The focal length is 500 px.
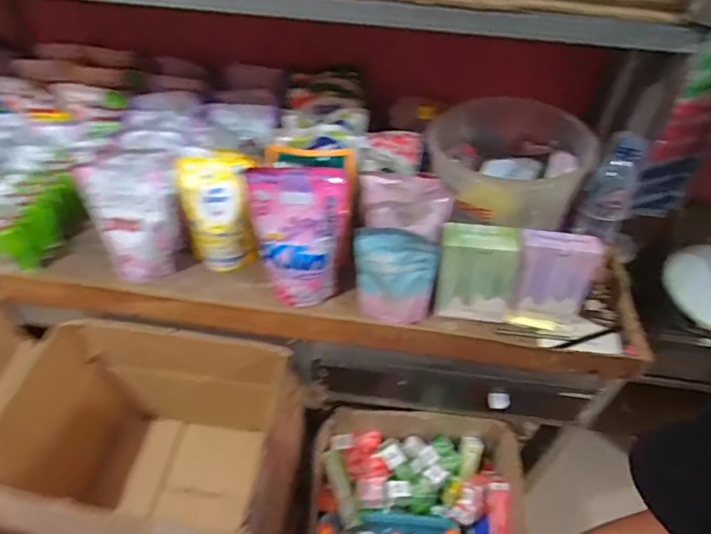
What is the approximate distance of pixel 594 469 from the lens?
1.484 m

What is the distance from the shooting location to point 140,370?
88.1cm

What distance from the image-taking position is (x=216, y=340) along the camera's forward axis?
0.791 m

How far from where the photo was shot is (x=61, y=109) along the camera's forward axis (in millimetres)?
933

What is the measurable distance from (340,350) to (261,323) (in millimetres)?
135

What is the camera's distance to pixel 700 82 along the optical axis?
84.7 centimetres

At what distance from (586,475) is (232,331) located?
1244mm

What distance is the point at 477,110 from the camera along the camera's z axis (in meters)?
0.919

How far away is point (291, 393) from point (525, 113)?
0.636 m

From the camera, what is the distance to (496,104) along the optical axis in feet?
2.929

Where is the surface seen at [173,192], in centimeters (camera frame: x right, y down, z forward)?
(-29.7, -12.1, 81.5)

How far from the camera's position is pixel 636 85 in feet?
2.502

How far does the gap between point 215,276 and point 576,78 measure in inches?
25.52

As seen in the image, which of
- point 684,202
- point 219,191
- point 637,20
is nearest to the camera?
point 637,20

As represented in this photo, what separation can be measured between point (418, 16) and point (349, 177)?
0.236 m

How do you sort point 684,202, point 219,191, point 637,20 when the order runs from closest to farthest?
point 637,20 < point 219,191 < point 684,202

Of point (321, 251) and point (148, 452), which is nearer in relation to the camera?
point (321, 251)

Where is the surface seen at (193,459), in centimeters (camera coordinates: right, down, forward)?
(-31.4, 37.3, 96.9)

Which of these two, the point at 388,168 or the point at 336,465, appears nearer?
the point at 388,168

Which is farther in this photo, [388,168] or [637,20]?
[388,168]

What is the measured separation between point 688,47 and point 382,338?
1.843 feet

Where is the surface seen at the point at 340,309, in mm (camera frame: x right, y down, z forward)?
(-25, 70, 822)

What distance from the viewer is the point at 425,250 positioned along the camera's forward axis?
2.388 ft
